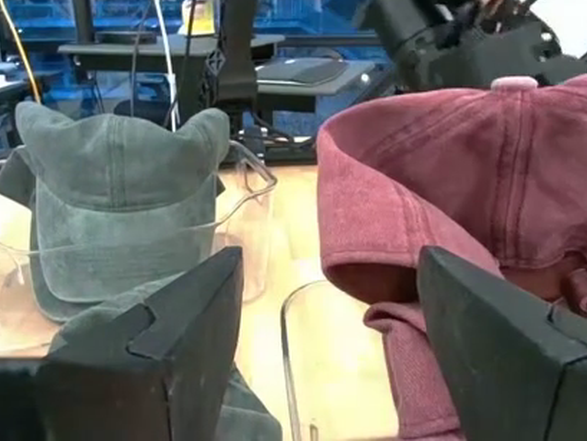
Compared with the jaws, the maroon hat is off to the right.
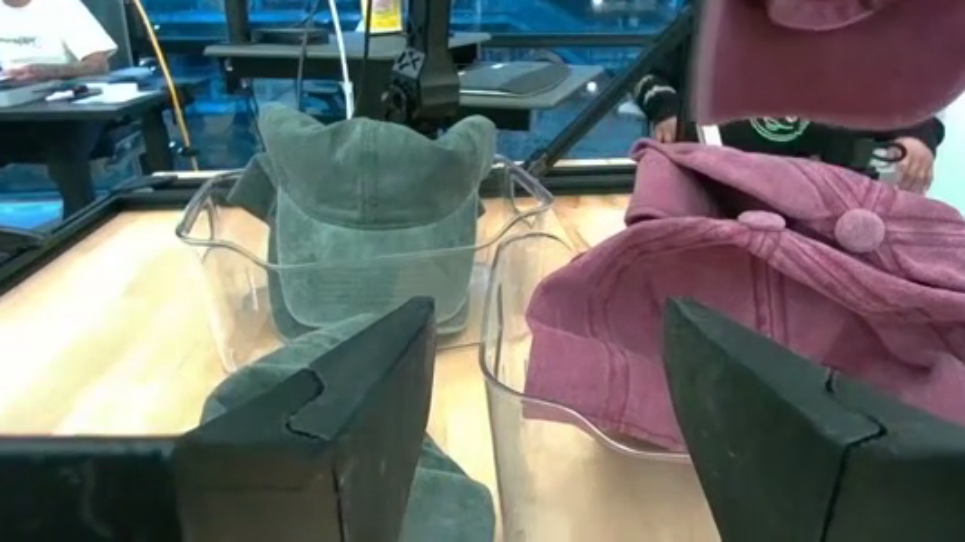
Compared with the jaws, the maroon hat at pixel (920, 303) is off to the right.
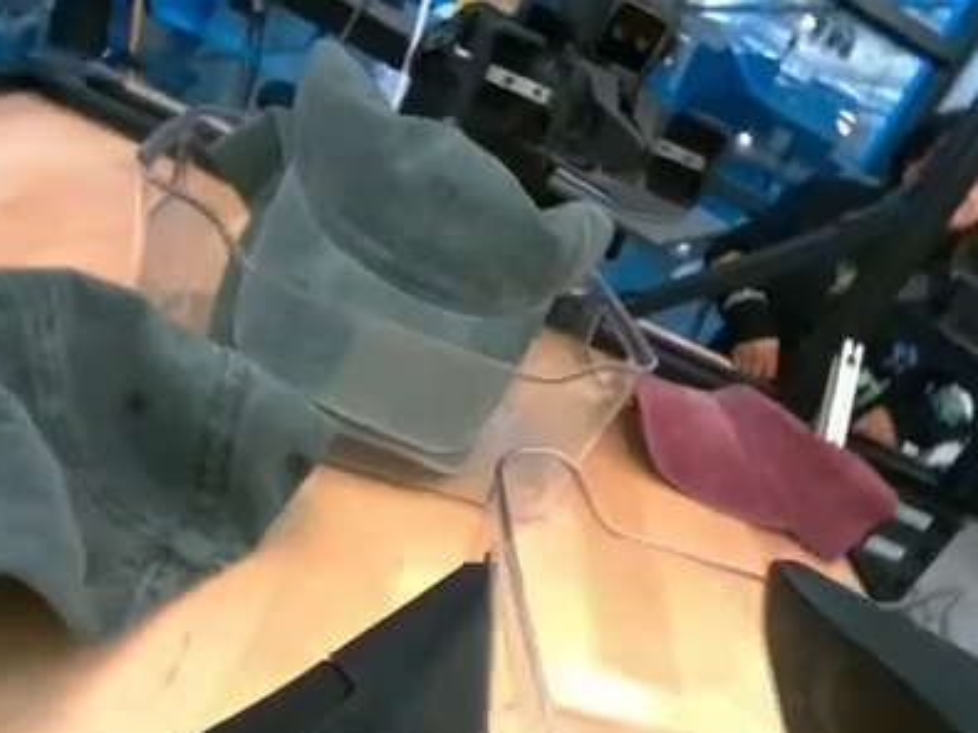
Compared with the jaws, the grey hat at pixel (412, 266) is off to the left.
